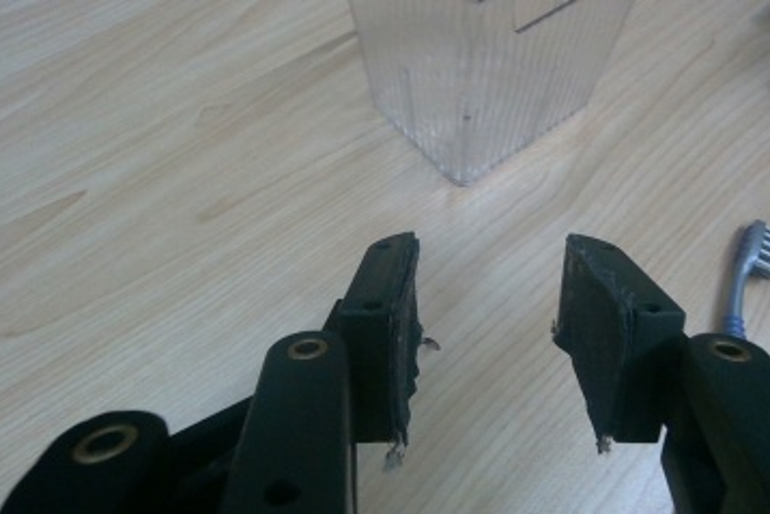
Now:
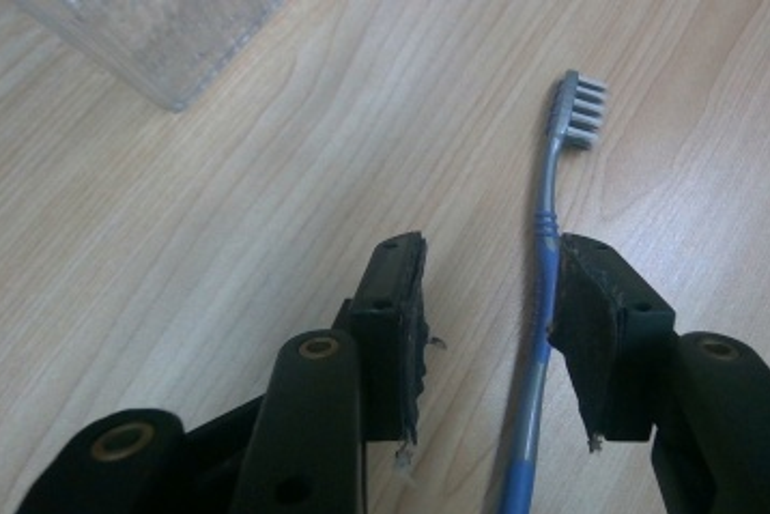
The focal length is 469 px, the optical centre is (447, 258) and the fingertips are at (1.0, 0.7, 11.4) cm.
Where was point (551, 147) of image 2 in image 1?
[741, 269]
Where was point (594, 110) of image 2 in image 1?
out of view
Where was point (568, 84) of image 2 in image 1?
[758, 229]
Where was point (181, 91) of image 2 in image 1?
[465, 174]
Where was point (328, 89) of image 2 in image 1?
[569, 195]
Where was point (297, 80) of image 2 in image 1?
[548, 185]
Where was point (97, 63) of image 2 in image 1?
[414, 145]
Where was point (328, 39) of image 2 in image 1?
[573, 163]
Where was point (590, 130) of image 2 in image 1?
out of view
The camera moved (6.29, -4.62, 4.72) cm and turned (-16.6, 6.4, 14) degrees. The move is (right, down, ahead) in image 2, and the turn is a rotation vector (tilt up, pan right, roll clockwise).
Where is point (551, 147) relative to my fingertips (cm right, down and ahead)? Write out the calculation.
In image 1: (741, 269)
Lens distortion: small
With the camera's turn undone = (741, 269) rotated by (16.6, -6.4, -14) degrees = (664, 69)
Shift in x = 664 - 551 = 113 px
Pixels from centre = 664 - 447 = 217 px
Depth = (focal length · move right - pixels from centre · move ahead) / shift = (469 · 6.29 - 217 · 4.72) / 113 = (2950.01 - 1024.24) / 113 = 1925.77 / 113 = 17.0 cm
Right of the camera = (x - centre x) · depth / focal length = (551 - 447) · 17.0 / 469 = 3.8 cm
Down from the camera = (y - centre y) · depth / focal length = (147 - 258) · 17.0 / 469 = -4.0 cm
From the fingertips = (right, down, depth) - fingertips = (3.8, -4.0, 17.0) - (1.0, 0.7, 11.4) = (2.8, -4.7, 5.6) cm
If I closed now, would that point be between the fingertips? no
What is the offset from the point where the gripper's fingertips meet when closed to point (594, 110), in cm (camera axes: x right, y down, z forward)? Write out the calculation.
In image 1: out of view, so can't triangulate
Depth by eye ≈ 16.5 cm
Right of the camera = (x - centre x) · depth / focal length = (594 - 447) · 16.5 / 469 = 5.2 cm
Down from the camera = (y - centre y) · depth / focal length = (110 - 258) · 16.5 / 469 = -5.2 cm
From the fingertips = (right, down, depth) - fingertips = (5.2, -5.2, 16.5) - (1.0, 0.7, 11.4) = (4.2, -5.9, 5.1) cm
If I closed now, would that point be between the fingertips? no
